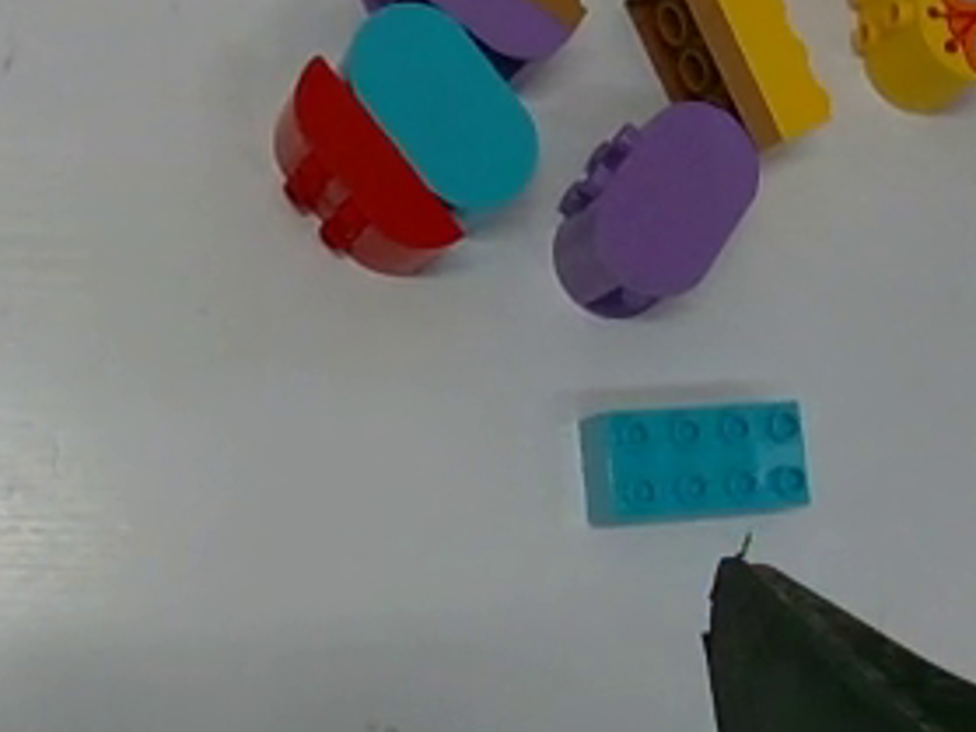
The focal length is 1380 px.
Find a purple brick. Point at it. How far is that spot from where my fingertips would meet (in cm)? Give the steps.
Where the fingertips would meet: at (328, 583), depth ≈ 14.9 cm
Purple brick: at (659, 197), depth ≈ 39.0 cm
Forward = object depth - fingertip depth = 39.0 - 14.9 = 24.1 cm
Right of the fingertips ≈ 8.4 cm
Down from the fingertips ≈ -8.2 cm
Distance = √(forward² + right² + down²) = √(24.1² + 8.4² + (-8.2)²) = 26.8 cm
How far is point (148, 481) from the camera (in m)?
0.374
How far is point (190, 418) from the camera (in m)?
0.379
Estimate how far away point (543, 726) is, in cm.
39.4
